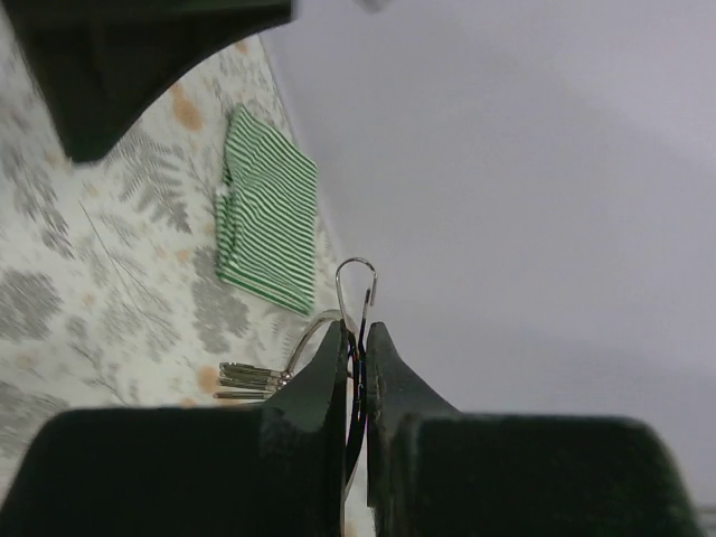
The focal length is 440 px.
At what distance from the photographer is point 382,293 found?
79.5 centimetres

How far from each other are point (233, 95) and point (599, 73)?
0.514m

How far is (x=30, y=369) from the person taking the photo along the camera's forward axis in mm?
337

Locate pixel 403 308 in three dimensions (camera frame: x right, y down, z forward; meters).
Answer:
(0.074, 0.062, 0.784)

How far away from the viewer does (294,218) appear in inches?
26.69

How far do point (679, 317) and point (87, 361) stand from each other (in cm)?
72.3

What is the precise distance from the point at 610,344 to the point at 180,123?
2.218 ft

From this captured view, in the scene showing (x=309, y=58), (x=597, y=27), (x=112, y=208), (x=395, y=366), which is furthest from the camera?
(x=309, y=58)

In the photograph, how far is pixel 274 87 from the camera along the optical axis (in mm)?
752

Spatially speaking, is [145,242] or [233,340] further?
[233,340]

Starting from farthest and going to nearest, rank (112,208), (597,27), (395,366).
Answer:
(597,27)
(112,208)
(395,366)

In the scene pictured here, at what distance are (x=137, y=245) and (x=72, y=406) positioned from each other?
0.165 m

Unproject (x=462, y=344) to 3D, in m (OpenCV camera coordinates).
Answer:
(0.173, 0.121, 0.752)

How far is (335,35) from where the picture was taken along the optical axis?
72.4 centimetres

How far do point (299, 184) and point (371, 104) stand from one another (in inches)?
7.08

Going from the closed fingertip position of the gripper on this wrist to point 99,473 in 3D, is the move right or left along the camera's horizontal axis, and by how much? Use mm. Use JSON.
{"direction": "left", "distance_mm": 18}

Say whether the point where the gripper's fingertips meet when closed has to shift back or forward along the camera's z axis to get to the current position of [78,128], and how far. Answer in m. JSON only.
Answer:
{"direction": "forward", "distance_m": 0.034}

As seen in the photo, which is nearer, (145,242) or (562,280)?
(145,242)

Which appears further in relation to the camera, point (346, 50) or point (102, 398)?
point (346, 50)

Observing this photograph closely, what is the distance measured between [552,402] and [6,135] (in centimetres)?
77.2

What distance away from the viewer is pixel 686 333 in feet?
1.998

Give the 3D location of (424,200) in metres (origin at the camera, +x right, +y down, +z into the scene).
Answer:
(0.103, -0.120, 0.724)

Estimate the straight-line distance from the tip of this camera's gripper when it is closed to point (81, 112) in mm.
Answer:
145

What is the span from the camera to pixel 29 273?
35.3 centimetres

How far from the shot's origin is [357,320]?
79.9 cm

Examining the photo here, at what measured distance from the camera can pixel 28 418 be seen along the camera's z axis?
32.8cm

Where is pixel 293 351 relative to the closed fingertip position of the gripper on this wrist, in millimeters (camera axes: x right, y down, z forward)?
(-95, 91, 465)
